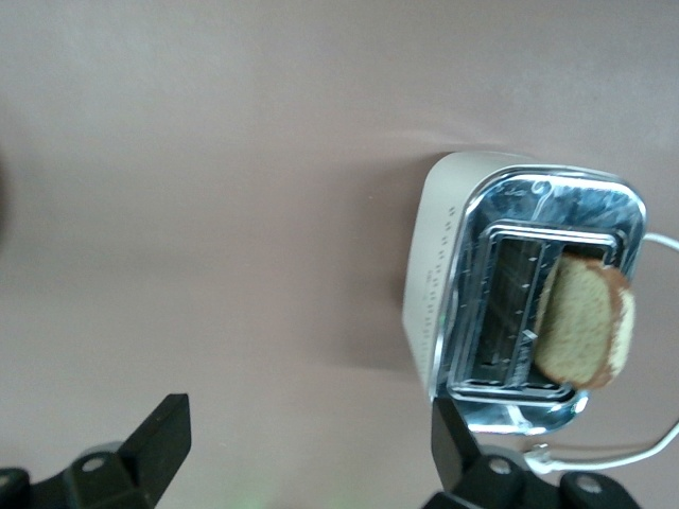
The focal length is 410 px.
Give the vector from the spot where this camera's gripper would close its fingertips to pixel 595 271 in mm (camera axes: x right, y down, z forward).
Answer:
(206, -48, 151)

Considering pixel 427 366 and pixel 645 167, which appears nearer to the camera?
pixel 427 366

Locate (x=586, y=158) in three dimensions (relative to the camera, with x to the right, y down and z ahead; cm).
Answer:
(28.7, -11.5, 47.9)

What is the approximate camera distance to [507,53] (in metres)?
0.440

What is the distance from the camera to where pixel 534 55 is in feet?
1.450

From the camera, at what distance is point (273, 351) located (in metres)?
0.549

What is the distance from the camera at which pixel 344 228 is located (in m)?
0.497

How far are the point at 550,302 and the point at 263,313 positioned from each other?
33.3 cm

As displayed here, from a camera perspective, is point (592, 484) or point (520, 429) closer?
point (592, 484)

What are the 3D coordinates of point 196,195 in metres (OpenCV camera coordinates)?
(-0.170, -0.071, 0.479)

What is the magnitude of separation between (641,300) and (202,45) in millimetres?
625

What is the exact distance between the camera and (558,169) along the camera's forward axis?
31.1cm

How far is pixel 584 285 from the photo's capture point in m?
0.324

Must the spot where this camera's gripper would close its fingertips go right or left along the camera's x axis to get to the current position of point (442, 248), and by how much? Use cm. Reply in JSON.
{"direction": "right", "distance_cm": 9.9}

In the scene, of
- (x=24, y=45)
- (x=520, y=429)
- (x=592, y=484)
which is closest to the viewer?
(x=592, y=484)

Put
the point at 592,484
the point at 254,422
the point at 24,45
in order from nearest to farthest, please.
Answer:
the point at 592,484 → the point at 24,45 → the point at 254,422

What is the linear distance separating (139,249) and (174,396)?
0.390 metres

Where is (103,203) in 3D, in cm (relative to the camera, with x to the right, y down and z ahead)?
(-28.1, -6.3, 48.0)

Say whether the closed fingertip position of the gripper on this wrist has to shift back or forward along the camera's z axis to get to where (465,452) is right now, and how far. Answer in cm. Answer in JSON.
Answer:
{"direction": "back", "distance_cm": 5.0}

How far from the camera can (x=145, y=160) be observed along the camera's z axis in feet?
1.526

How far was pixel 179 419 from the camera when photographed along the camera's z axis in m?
0.141

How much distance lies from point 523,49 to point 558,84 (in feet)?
0.185

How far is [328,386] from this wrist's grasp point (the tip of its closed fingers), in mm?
422

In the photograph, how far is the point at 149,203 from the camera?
481 millimetres

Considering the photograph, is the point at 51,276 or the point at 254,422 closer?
the point at 51,276

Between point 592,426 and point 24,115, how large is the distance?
0.844 meters

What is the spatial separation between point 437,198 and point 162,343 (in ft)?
1.302
